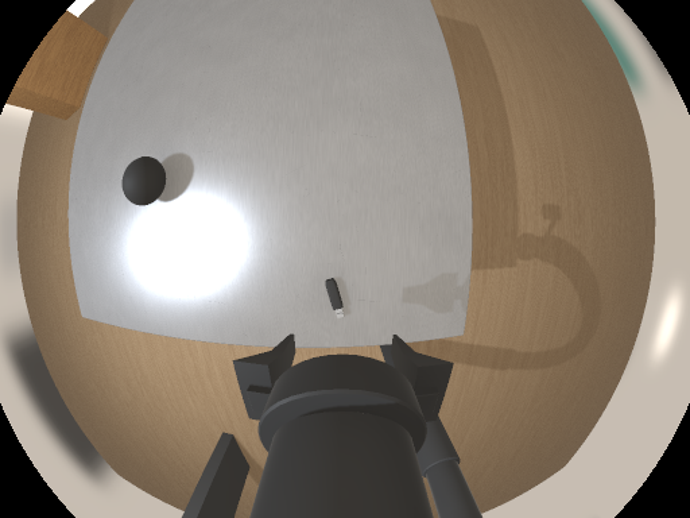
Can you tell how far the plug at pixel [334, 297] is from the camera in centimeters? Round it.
27 centimeters.
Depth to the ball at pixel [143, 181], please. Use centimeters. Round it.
20 centimeters.
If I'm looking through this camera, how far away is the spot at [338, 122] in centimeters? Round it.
25 centimeters.
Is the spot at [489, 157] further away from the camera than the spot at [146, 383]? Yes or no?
No.
